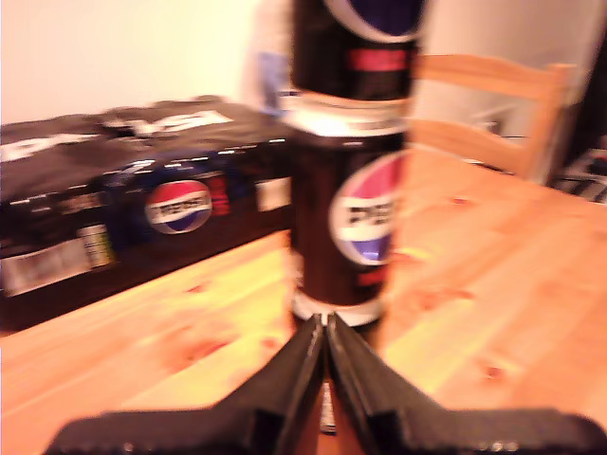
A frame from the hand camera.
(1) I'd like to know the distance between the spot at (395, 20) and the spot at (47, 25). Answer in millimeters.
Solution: I get 551 mm.
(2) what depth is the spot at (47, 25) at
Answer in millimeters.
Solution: Estimated at 544 mm.
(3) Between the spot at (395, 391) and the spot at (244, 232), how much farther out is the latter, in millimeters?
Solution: Something like 426 mm.
